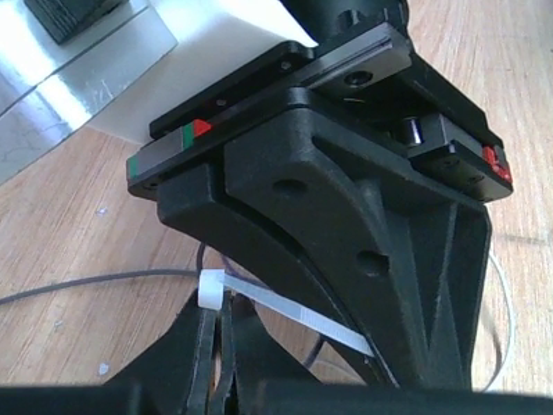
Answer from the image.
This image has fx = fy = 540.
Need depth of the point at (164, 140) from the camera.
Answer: 5.4 inches
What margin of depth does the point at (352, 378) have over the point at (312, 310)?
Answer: 2.8 inches
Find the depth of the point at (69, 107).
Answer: 3.4 inches
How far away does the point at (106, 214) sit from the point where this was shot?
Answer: 11.3 inches
